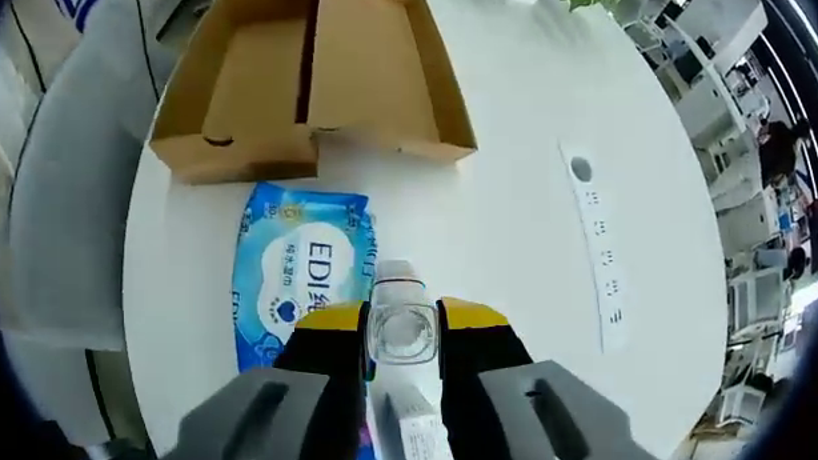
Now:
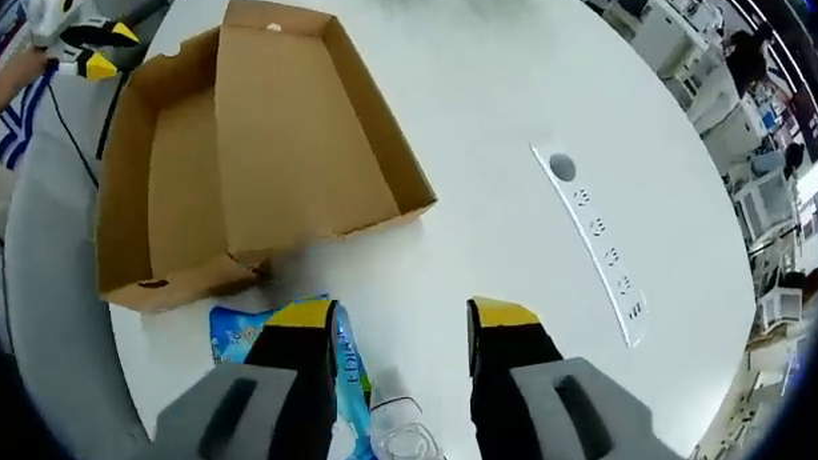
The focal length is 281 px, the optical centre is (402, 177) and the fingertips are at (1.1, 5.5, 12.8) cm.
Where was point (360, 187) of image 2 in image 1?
[416, 119]
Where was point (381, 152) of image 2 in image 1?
[437, 101]
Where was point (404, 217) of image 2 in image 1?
[448, 150]
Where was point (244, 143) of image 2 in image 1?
[335, 55]
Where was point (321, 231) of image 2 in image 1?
[383, 130]
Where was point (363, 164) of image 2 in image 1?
[420, 103]
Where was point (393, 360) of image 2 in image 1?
[406, 258]
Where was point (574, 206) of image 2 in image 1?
[584, 202]
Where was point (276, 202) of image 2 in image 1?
[352, 102]
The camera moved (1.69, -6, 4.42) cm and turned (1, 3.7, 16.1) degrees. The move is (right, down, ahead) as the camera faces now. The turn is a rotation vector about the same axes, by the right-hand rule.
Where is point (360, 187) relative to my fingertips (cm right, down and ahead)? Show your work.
In image 1: (416, 119)
Lens distortion: small
With the camera's turn undone = (416, 119) rotated by (-1, -3.7, -16.1) degrees = (382, 125)
Parallax in y = 125 - 187 = -62 px
Pixels from centre = 125 - 177 = -52 px
Depth = (focal length * move down - pixels from centre * move ahead) / parallax = (281 * (-6) - (-52) * 4.42) / (-62) = (-1686 - (-229.84)) / (-62) = -1456.16 / (-62) = 23.5 cm
Right of the camera = (x - centre x) * depth / focal length = (360 - 402) * 23.5 / 281 = -3.5 cm
Down from the camera = (y - centre y) * depth / focal length = (187 - 177) * 23.5 / 281 = 0.8 cm
From the fingertips = (right, down, depth) - fingertips = (-3.5, 0.8, 23.5) - (1.1, 5.5, 12.8) = (-4.6, -4.7, 10.7) cm
Would the fingertips close on that exact spot? no
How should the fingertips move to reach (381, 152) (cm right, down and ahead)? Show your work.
In image 1: (437, 101)
Lens distortion: small
With the camera's turn undone = (437, 101) rotated by (-1, -3.7, -16.1) degrees = (397, 102)
Parallax in y = 102 - 152 = -50 px
Pixels from centre = 102 - 177 = -75 px
Depth = (focal length * move down - pixels from centre * move ahead) / parallax = (281 * (-6) - (-75) * 4.42) / (-50) = (-1686 - (-331.5)) / (-50) = -1354.5 / (-50) = 27.1 cm
Right of the camera = (x - centre x) * depth / focal length = (381 - 402) * 27.1 / 281 = -2.0 cm
Down from the camera = (y - centre y) * depth / focal length = (152 - 177) * 27.1 / 281 = -2.4 cm
From the fingertips = (right, down, depth) - fingertips = (-2.0, -2.4, 27.1) - (1.1, 5.5, 12.8) = (-3.1, -7.9, 14.3) cm
Would the fingertips close on that exact spot? no
